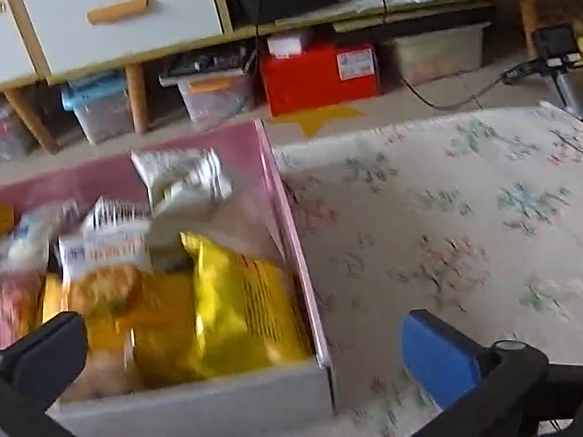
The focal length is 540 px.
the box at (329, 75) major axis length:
22.8cm.
